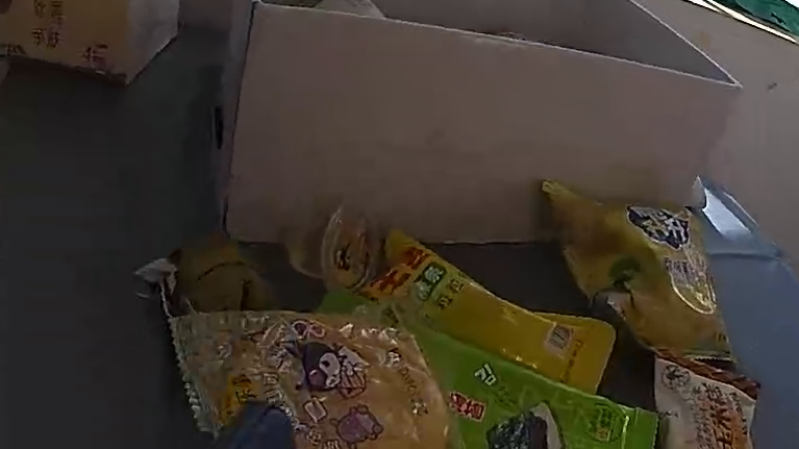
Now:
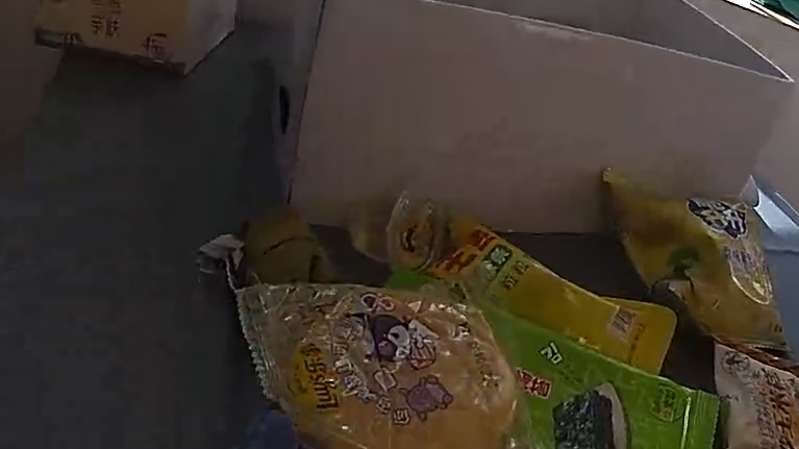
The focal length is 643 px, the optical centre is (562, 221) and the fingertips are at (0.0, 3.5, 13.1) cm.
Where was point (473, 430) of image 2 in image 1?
out of view
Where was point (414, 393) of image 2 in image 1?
[344, 423]
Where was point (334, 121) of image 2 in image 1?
[266, 139]
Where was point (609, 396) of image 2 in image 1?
[545, 417]
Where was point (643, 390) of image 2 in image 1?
[579, 409]
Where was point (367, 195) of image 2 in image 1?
[304, 207]
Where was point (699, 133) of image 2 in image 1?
[643, 141]
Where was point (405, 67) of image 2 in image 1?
[336, 84]
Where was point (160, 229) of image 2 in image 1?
[101, 248]
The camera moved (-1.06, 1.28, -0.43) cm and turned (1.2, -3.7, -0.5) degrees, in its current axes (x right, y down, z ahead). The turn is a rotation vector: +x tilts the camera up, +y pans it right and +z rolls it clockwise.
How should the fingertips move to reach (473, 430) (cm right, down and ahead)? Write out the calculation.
In image 1: out of view, so can't triangulate
Depth ≈ 19.4 cm
Right of the camera ≈ -2.8 cm
Down from the camera ≈ 6.6 cm
Offset = (right, down, depth) − fingertips = (-2.8, 6.6, 19.4) − (0.0, 3.5, 13.1) = (-2.8, 3.1, 6.3) cm
If I closed now, would that point be between the fingertips? no
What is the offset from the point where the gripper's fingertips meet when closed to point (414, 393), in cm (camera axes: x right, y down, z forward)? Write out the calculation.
In image 1: (344, 423)
Lens distortion: too large to triangulate
Depth ≈ 19.6 cm
Right of the camera ≈ -4.7 cm
Down from the camera ≈ 5.5 cm
Offset = (right, down, depth) − fingertips = (-4.7, 5.5, 19.6) − (0.0, 3.5, 13.1) = (-4.7, 2.0, 6.5) cm
If I closed now, would that point be between the fingertips? no
